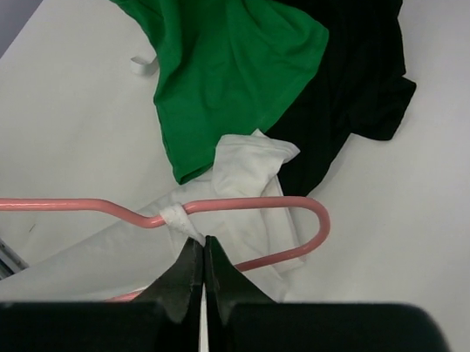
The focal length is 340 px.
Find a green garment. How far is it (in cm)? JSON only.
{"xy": [240, 52], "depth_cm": 40.1}
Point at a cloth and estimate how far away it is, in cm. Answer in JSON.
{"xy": [359, 95], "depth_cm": 36.9}
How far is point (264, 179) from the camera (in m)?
0.381
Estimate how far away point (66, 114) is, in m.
0.526
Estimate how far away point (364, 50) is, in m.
0.383
